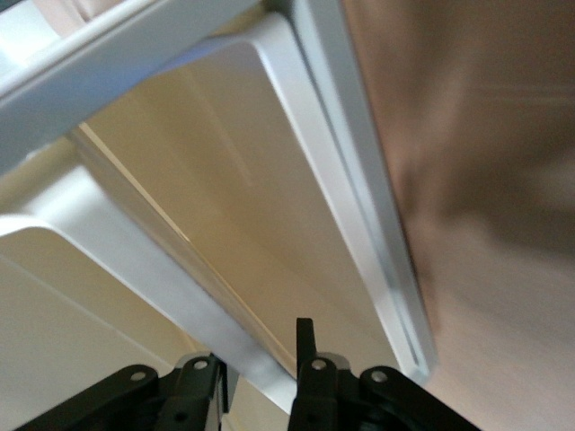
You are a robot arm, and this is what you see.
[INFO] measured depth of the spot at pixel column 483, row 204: 0.112m.
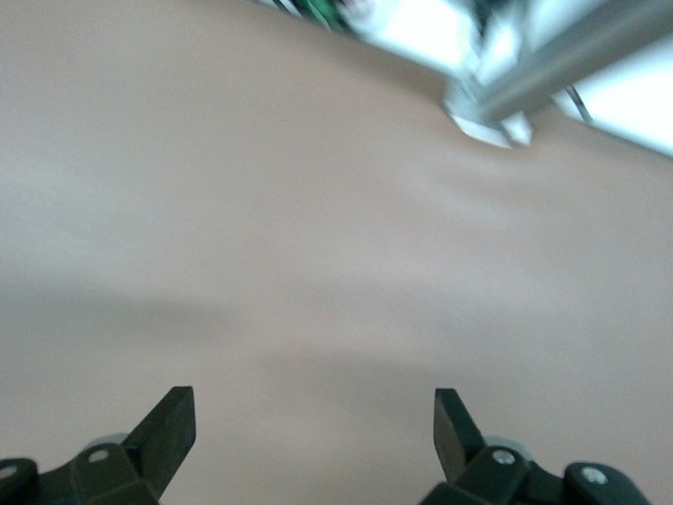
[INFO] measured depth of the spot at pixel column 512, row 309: 0.382m.
